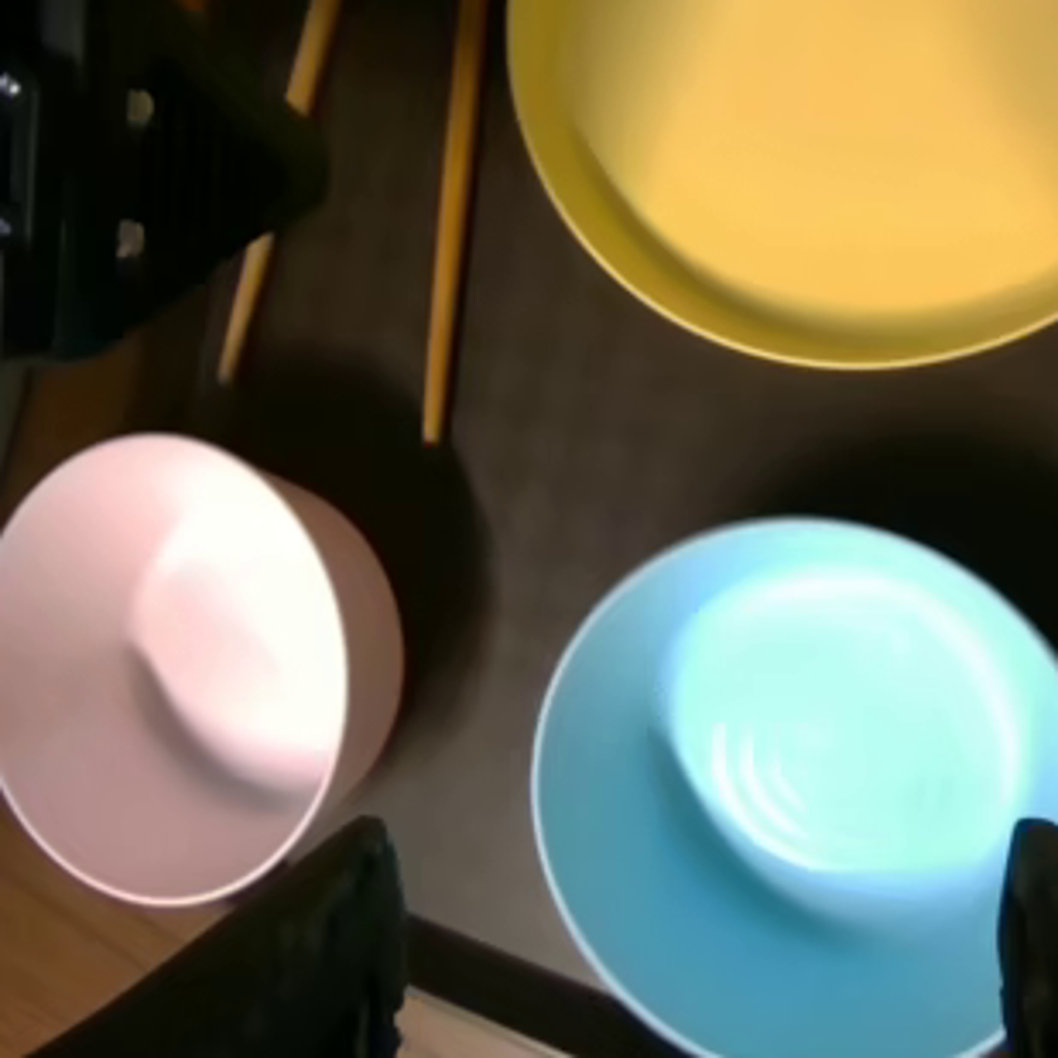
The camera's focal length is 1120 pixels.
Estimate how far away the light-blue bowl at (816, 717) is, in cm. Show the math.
Physical size ≈ 12.0 cm
Opposite edges: (669, 1040), (947, 564)
Apparent size = sqrt((947 - 669)^2 + (1040 - 564)^2) = 551 px
Distance = focal length * physical size / apparent size = 1120 * 12.0 / 551 = 24.4 cm
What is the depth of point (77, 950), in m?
0.349
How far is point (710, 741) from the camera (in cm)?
27.5
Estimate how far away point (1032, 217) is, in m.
0.262
